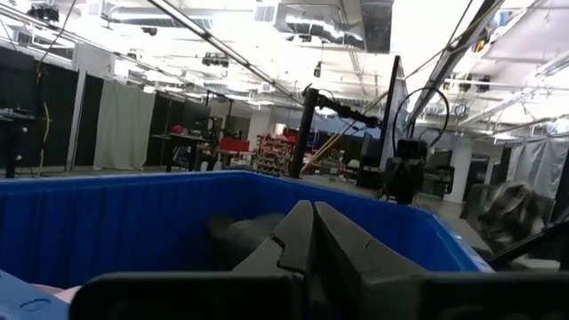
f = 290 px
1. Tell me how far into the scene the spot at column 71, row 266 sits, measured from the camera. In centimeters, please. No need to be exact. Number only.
32
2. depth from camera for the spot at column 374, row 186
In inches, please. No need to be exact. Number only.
41
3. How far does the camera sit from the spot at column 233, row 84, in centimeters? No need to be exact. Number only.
544
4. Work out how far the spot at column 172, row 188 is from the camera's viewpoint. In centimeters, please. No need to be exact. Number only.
45
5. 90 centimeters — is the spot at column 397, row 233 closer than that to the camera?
Yes.
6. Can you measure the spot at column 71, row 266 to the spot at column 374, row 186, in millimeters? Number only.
920
